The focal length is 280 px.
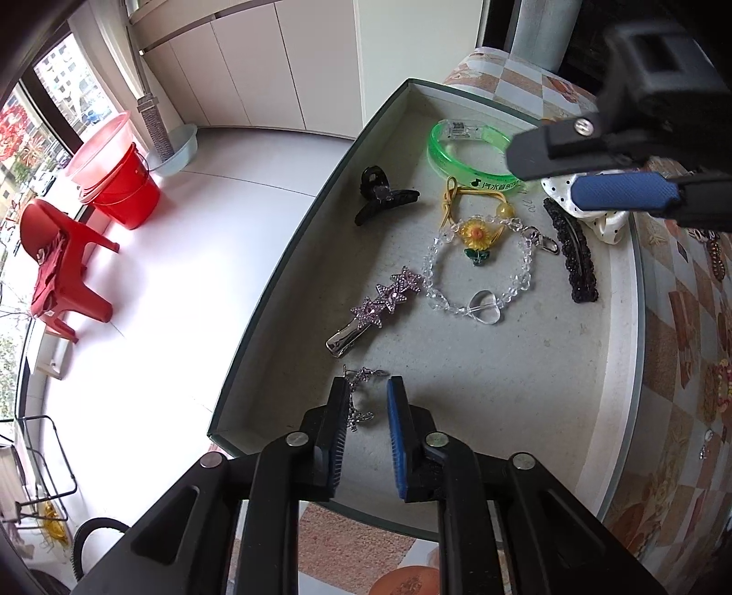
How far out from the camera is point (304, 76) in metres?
0.644

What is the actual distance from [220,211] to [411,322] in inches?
39.88

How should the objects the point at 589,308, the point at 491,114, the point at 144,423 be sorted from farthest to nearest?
the point at 144,423, the point at 491,114, the point at 589,308

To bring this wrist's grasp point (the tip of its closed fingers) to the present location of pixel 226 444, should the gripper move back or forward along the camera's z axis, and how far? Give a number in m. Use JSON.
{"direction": "back", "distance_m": 0.026}

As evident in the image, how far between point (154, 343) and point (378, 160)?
94.6 cm

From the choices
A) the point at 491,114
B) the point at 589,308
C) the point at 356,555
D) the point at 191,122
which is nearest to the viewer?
the point at 356,555

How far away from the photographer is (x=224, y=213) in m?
0.888

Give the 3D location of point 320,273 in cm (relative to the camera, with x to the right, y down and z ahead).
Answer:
(-2.8, -2.2, 15.5)

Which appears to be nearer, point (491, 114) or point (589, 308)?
point (589, 308)

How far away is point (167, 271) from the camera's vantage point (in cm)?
82.8

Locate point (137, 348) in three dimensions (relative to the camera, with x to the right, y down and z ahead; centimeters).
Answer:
(-81.6, 12.6, 74.0)

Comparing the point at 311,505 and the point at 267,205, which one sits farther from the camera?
the point at 267,205

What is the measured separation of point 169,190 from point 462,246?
1.364m

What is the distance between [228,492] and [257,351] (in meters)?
0.075

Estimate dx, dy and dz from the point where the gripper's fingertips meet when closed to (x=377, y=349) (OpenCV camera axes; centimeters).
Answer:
(0.4, -1.6, 1.4)

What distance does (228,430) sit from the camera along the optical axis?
4.49 inches

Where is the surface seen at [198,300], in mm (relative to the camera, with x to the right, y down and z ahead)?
(-549, -38, 788)

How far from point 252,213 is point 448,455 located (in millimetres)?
991

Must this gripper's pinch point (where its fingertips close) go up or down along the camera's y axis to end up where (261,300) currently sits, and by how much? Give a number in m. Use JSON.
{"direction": "up", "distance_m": 0.040}

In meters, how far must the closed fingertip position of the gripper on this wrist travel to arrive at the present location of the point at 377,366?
0.014

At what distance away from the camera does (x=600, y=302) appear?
0.493 feet

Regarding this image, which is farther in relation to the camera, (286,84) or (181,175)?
(181,175)

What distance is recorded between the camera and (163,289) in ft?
2.645

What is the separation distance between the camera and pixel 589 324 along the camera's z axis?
0.146m

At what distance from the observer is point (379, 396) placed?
0.138 m

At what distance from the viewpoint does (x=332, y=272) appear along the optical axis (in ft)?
0.515

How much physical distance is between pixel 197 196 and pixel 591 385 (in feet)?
4.176
